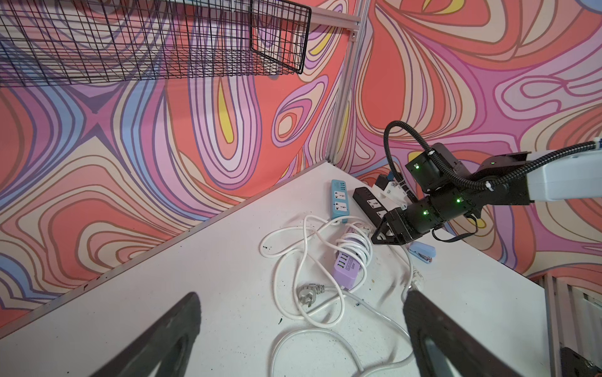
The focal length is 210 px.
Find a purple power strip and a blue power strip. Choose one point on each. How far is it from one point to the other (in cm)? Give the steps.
Purple power strip: at (348, 267), depth ≈ 43.8 cm
Blue power strip: at (339, 208), depth ≈ 62.6 cm
Gap in the image plane ≈ 9.7 cm
Depth gap = 62.6 - 43.8 = 18.8 cm
Distance = √(gap in the image plane² + depth gap²) = √(9.7² + 18.8²) = 21.2 cm
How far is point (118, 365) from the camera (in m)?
0.06
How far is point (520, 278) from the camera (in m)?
0.54
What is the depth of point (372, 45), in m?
0.67
